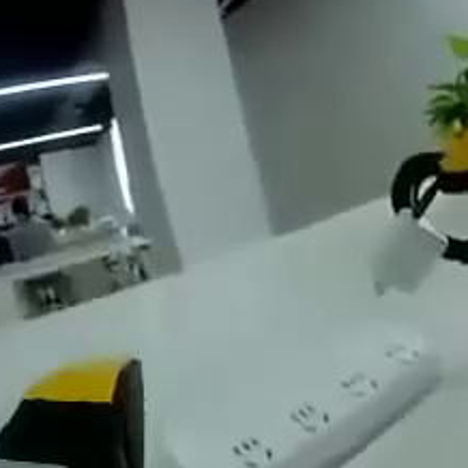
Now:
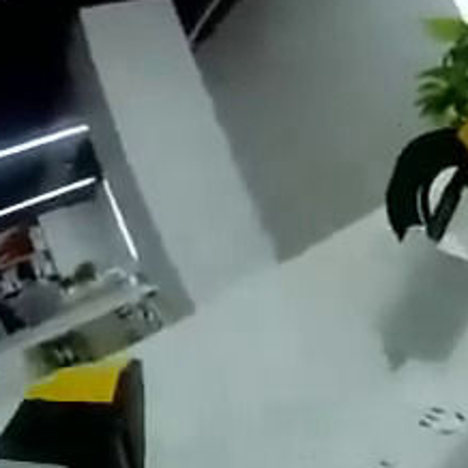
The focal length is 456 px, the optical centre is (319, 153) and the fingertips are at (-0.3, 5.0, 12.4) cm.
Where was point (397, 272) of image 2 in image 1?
[388, 232]
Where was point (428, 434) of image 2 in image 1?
[390, 361]
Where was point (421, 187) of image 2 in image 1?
[413, 185]
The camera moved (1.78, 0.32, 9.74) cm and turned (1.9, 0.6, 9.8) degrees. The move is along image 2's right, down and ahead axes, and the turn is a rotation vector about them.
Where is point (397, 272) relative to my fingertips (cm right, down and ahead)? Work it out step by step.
In image 1: (388, 232)
Lens distortion: small
With the camera's turn undone = (388, 232) rotated by (-1.9, -0.6, -9.8) degrees = (397, 235)
Shift in y = 235 - 272 = -37 px
Pixels from centre = 235 - 153 = 82 px
Depth = (focal length * move down - pixels from centre * move ahead) / shift = (456 * 0.32 - 82 * 9.74) / (-37) = (145.92 - 798.68) / (-37) = -652.76 / (-37) = 17.6 cm
Right of the camera ≈ 3.1 cm
Down from the camera ≈ 4.8 cm
From the fingertips = (right, down, depth) - fingertips = (3.1, 4.8, 17.6) - (-0.3, 5.0, 12.4) = (3.4, -0.2, 5.2) cm
Between the fingers? no
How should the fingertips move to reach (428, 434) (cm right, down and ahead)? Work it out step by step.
In image 1: (390, 361)
Lens distortion: too large to triangulate
Depth by eye ≈ 19.7 cm
Right of the camera ≈ 5.6 cm
Down from the camera ≈ 14.4 cm
From the fingertips = (right, down, depth) - fingertips = (5.6, 14.4, 19.7) - (-0.3, 5.0, 12.4) = (5.9, 9.4, 7.3) cm
Between the fingers? no
